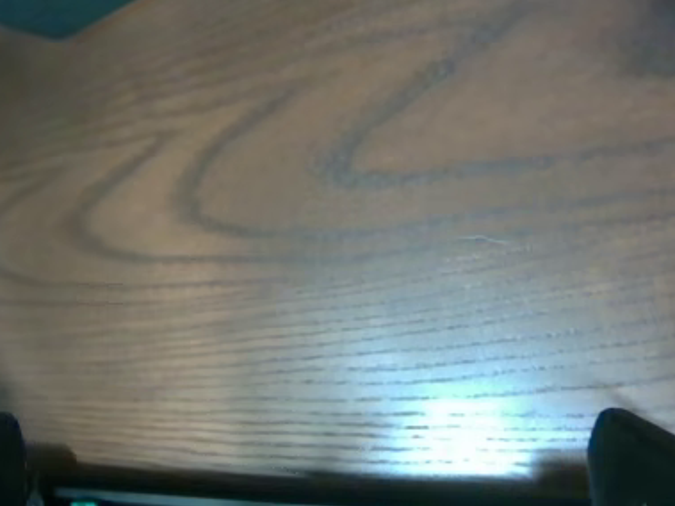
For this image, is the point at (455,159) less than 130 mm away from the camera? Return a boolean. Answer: false
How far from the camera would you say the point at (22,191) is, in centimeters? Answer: roughly 38.7 cm
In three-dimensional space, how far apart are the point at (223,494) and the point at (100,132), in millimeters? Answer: roughly 228 mm
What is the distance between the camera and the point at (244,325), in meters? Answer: roughly 0.315 m
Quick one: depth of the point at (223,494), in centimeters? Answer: roughly 32.3 cm
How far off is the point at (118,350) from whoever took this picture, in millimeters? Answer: roughly 360 mm
